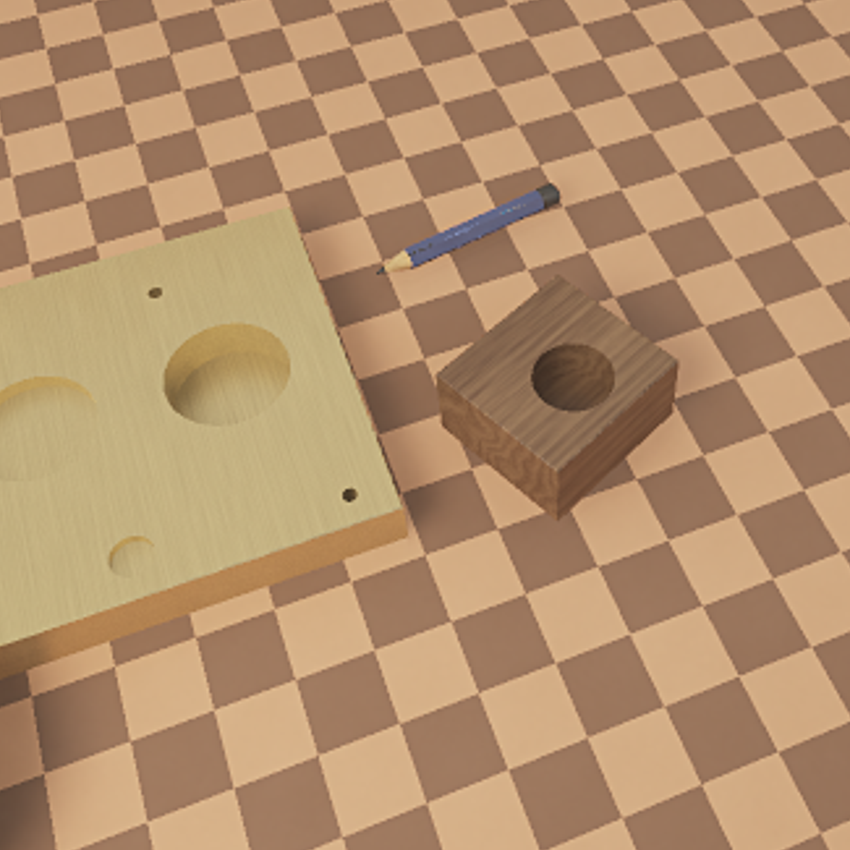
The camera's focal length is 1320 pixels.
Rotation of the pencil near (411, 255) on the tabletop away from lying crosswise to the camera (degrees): 28
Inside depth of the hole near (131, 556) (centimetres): 0.4
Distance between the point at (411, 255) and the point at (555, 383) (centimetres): 9.3
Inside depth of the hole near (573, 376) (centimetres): 2.1
